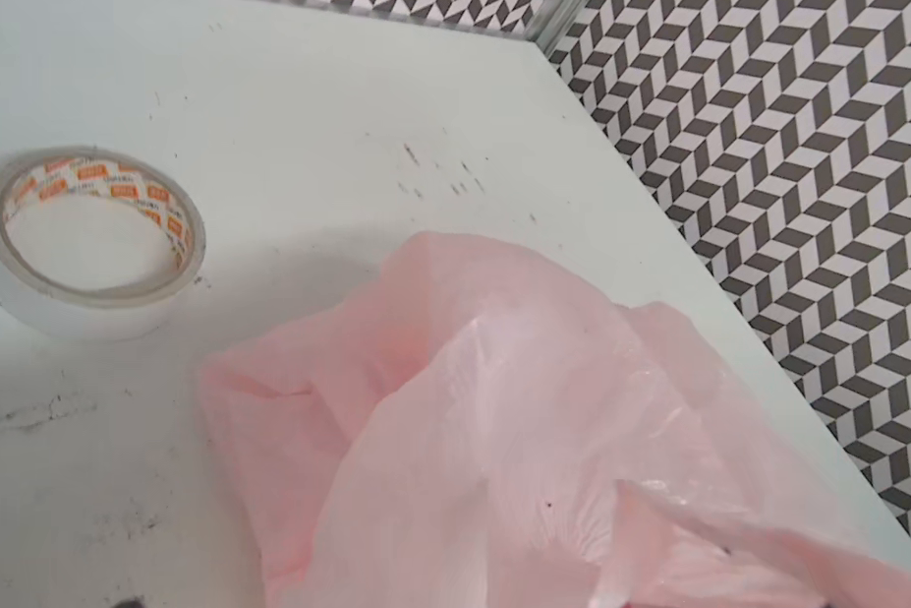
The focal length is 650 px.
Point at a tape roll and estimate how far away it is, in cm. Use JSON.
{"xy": [66, 312], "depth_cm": 28.1}
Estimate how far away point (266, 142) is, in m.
0.43
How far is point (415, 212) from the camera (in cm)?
47.9
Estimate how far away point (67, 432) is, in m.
0.27
